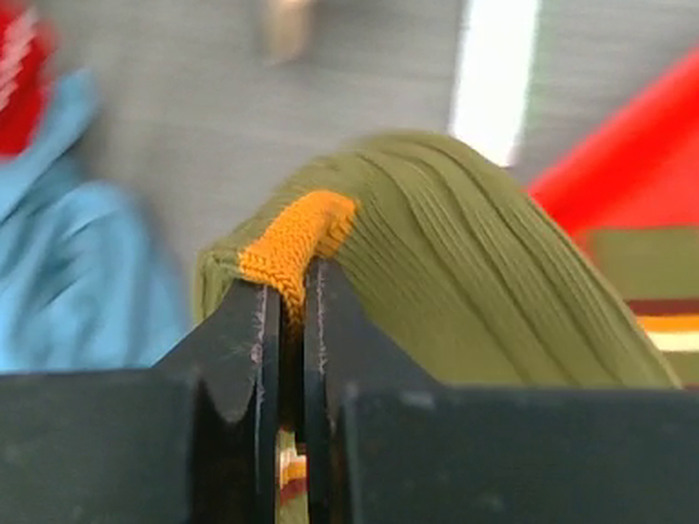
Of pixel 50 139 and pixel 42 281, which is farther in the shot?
pixel 50 139

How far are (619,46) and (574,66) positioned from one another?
0.033 m

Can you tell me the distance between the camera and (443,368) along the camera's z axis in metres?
0.168

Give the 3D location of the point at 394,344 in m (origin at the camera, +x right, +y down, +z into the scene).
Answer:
(0.006, 0.011, 0.098)

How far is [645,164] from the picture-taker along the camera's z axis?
0.432 meters

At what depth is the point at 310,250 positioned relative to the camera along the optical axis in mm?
130

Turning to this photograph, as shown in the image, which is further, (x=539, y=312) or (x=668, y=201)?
(x=668, y=201)

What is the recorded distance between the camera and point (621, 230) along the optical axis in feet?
1.385

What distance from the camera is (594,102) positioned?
45.5cm

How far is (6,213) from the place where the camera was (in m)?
0.410

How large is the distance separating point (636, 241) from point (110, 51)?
1.236ft

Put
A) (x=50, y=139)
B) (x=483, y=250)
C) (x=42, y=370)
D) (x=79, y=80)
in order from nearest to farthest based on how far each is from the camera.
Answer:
(x=483, y=250) → (x=42, y=370) → (x=50, y=139) → (x=79, y=80)

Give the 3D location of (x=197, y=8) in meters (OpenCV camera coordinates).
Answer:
(-0.112, -0.186, 0.503)

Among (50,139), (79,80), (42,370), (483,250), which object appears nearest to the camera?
(483,250)

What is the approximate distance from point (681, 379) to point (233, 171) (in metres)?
0.291

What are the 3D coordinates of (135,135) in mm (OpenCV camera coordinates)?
(-149, -88, 482)

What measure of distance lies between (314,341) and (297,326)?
0.059 feet

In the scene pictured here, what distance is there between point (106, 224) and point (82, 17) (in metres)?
0.194

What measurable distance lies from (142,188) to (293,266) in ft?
1.233

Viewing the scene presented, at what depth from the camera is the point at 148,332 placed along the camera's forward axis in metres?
0.431

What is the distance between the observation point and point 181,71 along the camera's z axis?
0.491m

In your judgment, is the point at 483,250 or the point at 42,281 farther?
the point at 42,281

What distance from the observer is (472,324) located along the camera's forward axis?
171 millimetres
